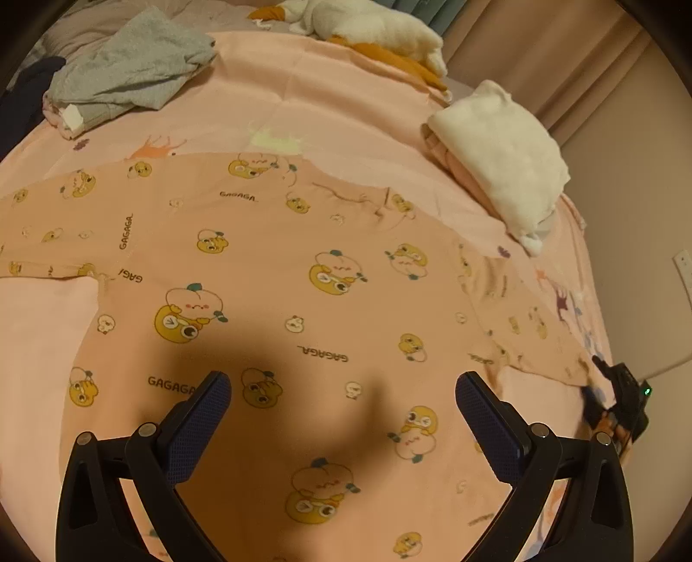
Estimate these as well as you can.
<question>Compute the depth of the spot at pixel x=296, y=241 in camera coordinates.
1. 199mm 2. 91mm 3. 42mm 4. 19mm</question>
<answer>1. 199mm</answer>
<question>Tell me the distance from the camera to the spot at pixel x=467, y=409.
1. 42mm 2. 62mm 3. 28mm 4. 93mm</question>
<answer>4. 93mm</answer>
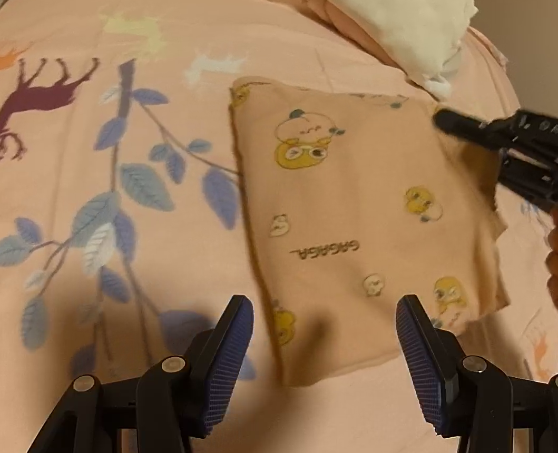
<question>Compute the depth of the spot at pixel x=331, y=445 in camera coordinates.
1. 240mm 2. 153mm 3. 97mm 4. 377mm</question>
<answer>2. 153mm</answer>
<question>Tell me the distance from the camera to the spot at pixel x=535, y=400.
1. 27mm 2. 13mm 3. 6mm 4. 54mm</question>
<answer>4. 54mm</answer>
